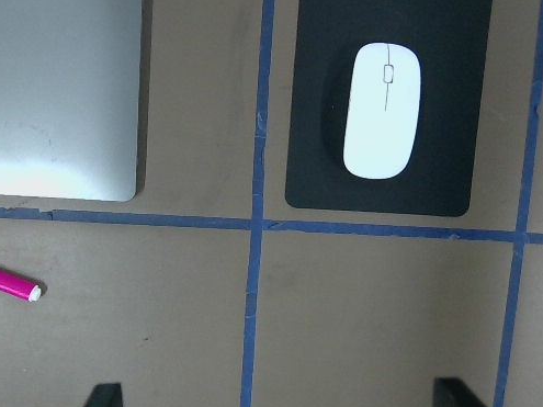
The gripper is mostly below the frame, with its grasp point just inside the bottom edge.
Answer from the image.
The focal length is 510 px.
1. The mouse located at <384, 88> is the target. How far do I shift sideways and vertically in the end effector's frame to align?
Right by 10.8 centimeters, up by 12.7 centimeters
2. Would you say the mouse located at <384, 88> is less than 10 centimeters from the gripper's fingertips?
No
